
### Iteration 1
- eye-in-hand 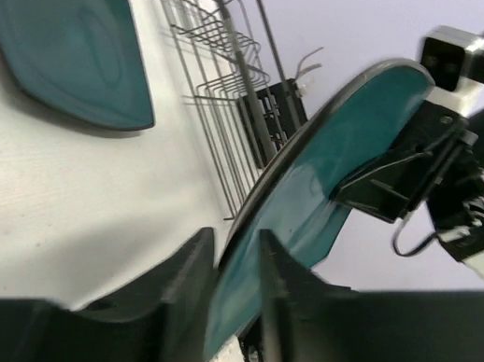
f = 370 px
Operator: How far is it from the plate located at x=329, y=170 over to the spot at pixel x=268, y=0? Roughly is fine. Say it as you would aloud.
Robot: Seventy-four centimetres.

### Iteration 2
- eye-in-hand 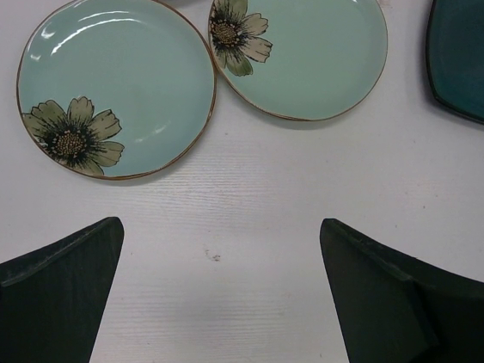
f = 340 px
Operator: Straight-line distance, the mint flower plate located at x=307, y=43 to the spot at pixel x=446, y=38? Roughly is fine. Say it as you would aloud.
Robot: Sixteen centimetres.
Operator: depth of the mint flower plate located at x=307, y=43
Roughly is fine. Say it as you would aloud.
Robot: Thirty-eight centimetres.
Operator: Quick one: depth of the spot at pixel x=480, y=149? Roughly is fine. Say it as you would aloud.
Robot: Thirty-eight centimetres.
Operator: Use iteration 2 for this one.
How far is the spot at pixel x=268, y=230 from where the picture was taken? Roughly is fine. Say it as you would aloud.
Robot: Thirty-five centimetres.
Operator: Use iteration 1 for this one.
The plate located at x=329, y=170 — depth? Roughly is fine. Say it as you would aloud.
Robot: Twenty-two centimetres.
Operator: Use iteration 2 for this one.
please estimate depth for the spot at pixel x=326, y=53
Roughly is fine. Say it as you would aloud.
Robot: Thirty-eight centimetres.
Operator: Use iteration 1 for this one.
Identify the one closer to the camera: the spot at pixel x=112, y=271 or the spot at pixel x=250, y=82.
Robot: The spot at pixel x=112, y=271.
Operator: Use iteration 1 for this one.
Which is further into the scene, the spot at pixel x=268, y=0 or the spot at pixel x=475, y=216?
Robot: The spot at pixel x=268, y=0.
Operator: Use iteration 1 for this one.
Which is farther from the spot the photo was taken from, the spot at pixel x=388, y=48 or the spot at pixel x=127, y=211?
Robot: The spot at pixel x=388, y=48.
